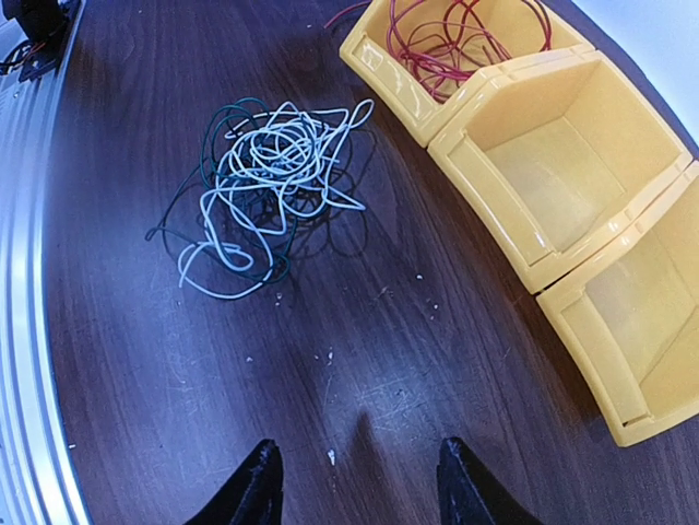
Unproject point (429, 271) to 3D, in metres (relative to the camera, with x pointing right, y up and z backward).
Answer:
(0.049, -0.008, -0.238)

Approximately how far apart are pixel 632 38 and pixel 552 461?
577 millimetres

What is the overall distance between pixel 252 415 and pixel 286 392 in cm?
2.5

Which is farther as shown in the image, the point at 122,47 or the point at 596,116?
the point at 122,47

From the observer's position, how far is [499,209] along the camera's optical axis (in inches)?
8.42

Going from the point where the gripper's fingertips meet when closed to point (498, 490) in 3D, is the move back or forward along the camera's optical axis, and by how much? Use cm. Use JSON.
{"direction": "back", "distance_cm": 2.9}

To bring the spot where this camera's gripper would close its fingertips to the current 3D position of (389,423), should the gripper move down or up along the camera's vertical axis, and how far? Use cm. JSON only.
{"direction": "down", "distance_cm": 4.2}

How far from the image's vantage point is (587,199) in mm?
262

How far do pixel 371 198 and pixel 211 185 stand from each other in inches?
4.65

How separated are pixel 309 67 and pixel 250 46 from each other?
73mm

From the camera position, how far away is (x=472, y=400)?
0.210 m

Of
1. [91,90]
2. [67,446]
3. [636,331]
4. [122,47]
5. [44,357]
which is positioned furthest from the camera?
[122,47]

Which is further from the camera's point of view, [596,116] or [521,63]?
[596,116]

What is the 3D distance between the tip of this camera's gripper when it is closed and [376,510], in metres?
0.131

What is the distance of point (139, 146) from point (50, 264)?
124 millimetres

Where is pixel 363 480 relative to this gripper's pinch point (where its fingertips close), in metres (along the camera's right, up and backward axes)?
(0.003, -0.074, -0.099)

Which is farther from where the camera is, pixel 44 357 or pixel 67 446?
pixel 44 357

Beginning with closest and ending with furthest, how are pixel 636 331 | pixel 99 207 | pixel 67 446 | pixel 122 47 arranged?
1. pixel 67 446
2. pixel 636 331
3. pixel 99 207
4. pixel 122 47

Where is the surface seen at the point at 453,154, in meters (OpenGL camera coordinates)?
(0.064, 0.068, -0.226)

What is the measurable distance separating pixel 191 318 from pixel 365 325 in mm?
111

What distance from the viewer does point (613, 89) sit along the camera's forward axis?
229 mm

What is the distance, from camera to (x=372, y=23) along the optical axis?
0.254m

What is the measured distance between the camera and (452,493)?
81 millimetres

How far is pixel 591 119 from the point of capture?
266 mm

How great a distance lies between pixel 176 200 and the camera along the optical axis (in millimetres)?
251

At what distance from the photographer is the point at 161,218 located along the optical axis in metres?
0.245

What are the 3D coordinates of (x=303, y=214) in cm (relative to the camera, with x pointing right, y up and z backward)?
(-3.4, 3.0, -24.1)
